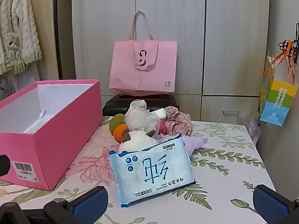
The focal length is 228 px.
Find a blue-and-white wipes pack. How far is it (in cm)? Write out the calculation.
Pixel: (153, 174)
Opposite edges: (146, 148), (158, 195)
Apparent size = √((158 - 146)² + (195 - 148)²) = 49 px
True size ≈ 7.3 cm
Depth = focal length × true size / apparent size = 228 × 7.3 / 49 = 34.0 cm
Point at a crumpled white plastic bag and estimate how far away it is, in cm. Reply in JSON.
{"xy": [141, 114], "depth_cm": 41.5}
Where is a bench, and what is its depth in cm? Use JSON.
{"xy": [224, 194], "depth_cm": 35.3}
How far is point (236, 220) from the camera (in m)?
0.304
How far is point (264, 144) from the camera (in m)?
1.199
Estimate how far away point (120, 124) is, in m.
0.494
